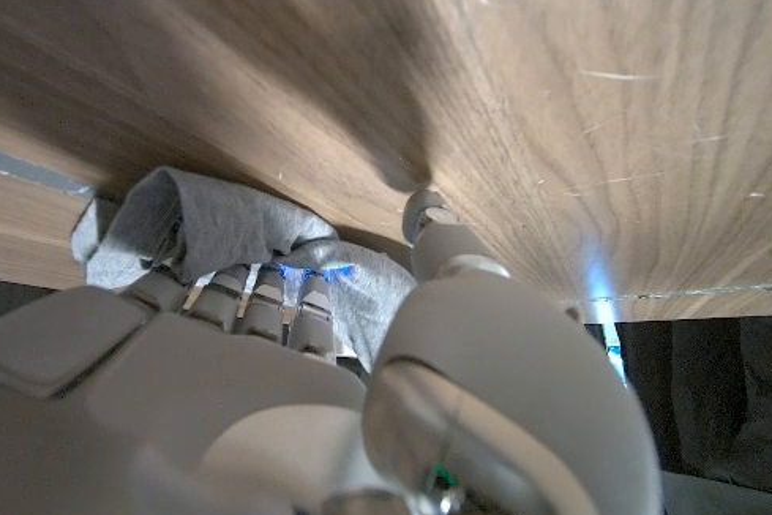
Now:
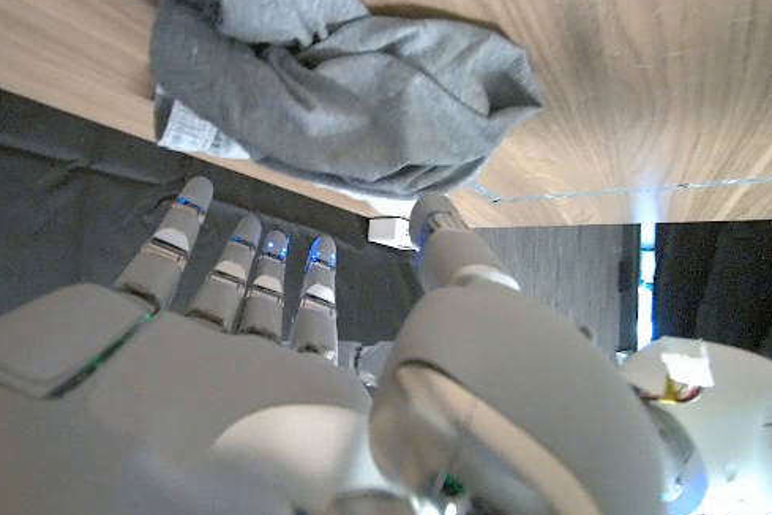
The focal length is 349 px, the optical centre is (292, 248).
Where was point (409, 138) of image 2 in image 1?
hidden
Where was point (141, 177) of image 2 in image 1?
hidden
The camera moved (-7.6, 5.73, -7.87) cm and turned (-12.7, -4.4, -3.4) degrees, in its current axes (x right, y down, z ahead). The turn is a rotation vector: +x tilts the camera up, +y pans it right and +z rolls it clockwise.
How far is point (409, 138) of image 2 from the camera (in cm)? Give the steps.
Same point in image 1: hidden, so can't triangulate
Estimated depth ~ 20.4 cm
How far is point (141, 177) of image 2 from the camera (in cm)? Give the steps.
Same point in image 1: hidden, so can't triangulate
Estimated depth ~ 42.2 cm
